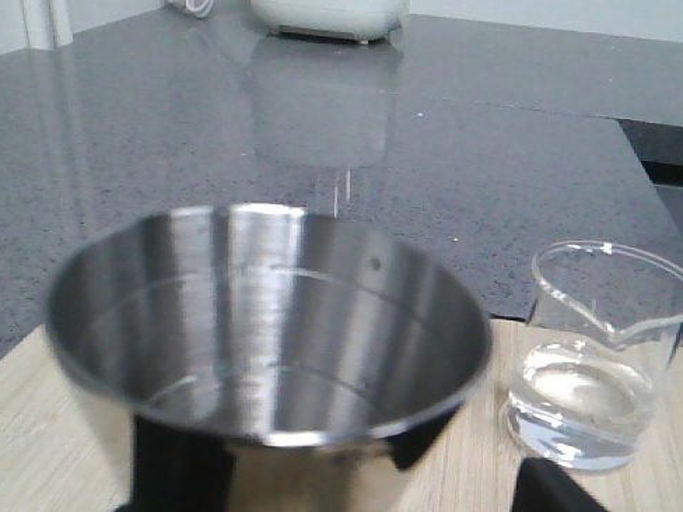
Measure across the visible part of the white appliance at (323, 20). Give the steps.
Physical size ≈ 18.5 cm
Endpoints: (265, 20), (402, 20)
Apparent size = 402 − 265 = 137 px
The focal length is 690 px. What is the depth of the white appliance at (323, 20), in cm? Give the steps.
Distance = focal length × physical size ÷ apparent size = 690 × 18.5 ÷ 137 = 93.2 cm
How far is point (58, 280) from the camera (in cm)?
8.1
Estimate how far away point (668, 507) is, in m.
0.212
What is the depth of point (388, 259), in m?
0.106
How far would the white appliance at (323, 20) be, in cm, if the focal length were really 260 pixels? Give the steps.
Distance = focal length × physical size ÷ apparent size = 260 × 18.5 ÷ 137 = 35.1 cm
